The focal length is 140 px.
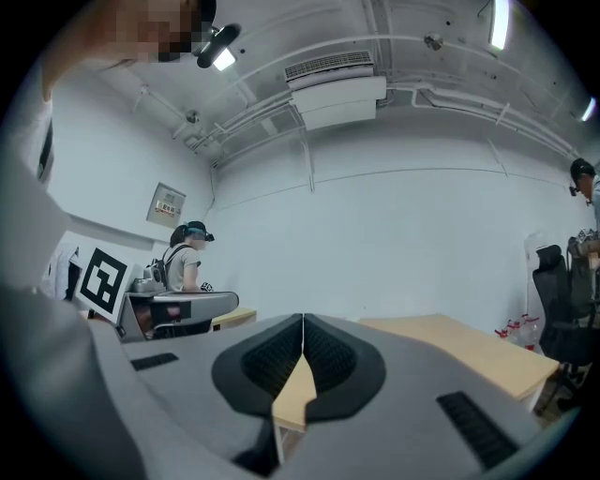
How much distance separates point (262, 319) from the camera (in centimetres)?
139.2

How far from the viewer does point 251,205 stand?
178.3cm

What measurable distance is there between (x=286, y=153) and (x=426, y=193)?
1.75 meters

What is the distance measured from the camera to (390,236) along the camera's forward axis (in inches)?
44.74

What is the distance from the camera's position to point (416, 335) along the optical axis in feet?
1.98

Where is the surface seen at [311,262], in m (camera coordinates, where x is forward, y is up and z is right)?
(1.342, -0.215, 0.095)

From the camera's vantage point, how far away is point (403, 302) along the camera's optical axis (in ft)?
3.22

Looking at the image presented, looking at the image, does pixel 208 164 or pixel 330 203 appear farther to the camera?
pixel 208 164

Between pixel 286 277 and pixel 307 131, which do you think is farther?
pixel 307 131

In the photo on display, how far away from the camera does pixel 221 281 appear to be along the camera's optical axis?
5.615 feet

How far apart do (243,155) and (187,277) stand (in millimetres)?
2095

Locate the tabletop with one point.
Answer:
(470, 352)

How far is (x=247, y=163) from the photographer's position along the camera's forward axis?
2.04 metres

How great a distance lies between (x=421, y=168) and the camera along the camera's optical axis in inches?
44.24

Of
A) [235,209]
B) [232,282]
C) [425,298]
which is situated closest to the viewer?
[425,298]

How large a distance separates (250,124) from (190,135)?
3.136 ft

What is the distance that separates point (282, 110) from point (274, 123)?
33.6 cm

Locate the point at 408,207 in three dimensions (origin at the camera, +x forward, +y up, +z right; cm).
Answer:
(112.0, 30.6, 98.8)
